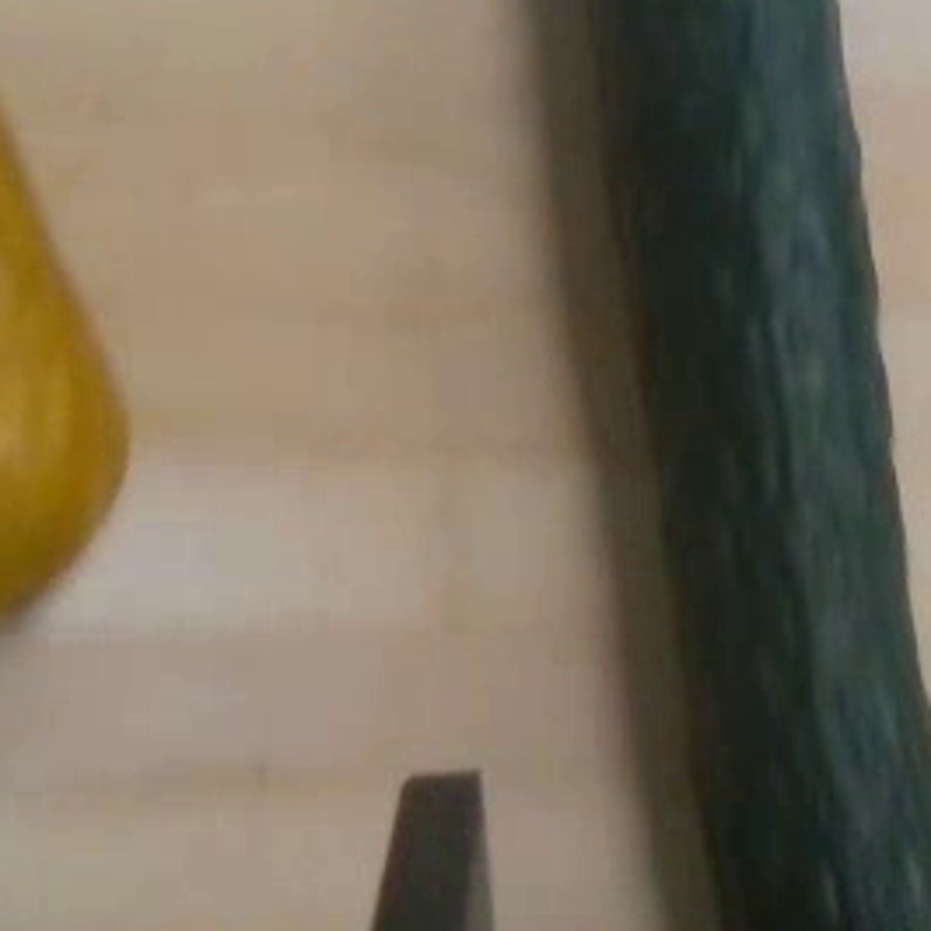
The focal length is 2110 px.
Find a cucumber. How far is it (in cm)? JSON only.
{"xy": [736, 169], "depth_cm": 28.3}
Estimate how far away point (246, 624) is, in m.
0.289
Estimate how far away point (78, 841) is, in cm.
27.8
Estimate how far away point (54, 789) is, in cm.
27.9
